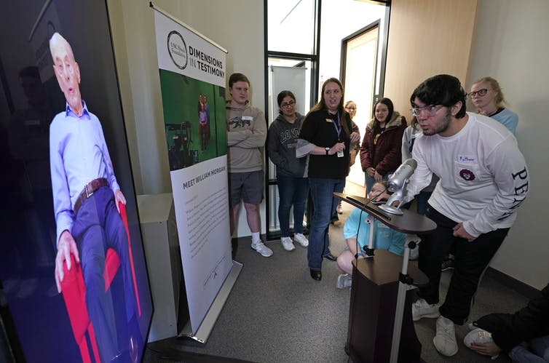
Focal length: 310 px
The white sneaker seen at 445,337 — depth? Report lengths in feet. I'd say 6 ft.
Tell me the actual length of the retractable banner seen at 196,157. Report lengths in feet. I'd guess 6 ft.
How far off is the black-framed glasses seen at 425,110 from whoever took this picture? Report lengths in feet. Close to 5 ft.
